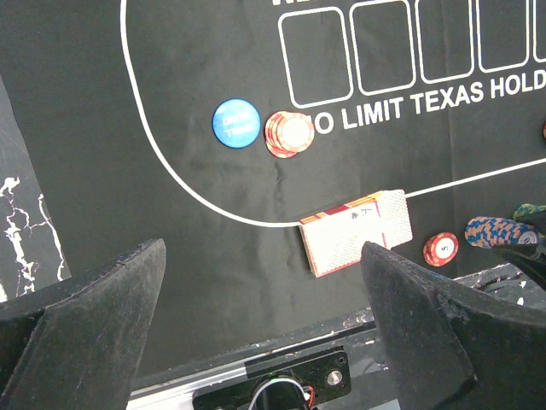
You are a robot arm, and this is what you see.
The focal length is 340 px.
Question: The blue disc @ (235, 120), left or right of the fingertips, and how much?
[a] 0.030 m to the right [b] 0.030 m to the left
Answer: [b]

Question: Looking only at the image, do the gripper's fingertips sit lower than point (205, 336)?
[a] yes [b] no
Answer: [b]

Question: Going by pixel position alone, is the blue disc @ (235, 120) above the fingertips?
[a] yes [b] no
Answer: [a]

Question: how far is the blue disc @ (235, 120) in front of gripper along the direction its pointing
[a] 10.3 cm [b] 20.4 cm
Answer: [b]

